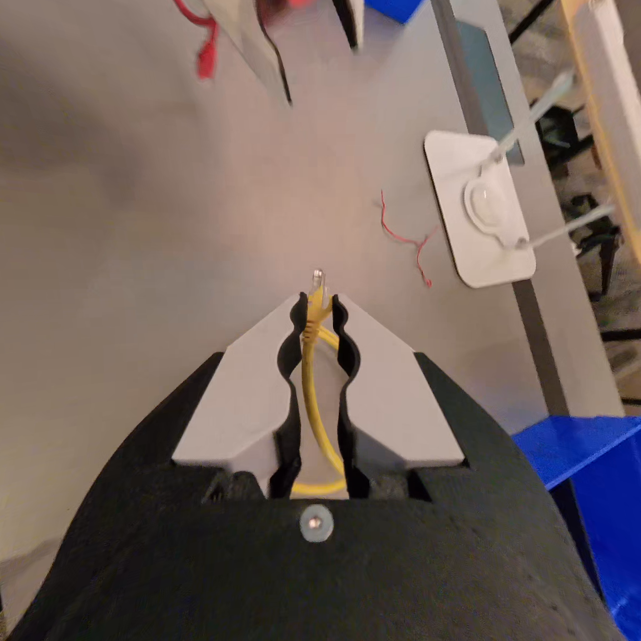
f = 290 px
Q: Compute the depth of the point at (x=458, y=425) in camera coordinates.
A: About 7.1 cm
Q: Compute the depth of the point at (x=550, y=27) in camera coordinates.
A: About 207.0 cm
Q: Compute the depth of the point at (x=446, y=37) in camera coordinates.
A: About 45.1 cm
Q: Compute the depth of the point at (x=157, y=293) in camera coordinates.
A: About 24.2 cm
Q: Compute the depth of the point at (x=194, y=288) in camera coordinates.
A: About 25.4 cm
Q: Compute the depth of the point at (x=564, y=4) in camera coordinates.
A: About 27.1 cm
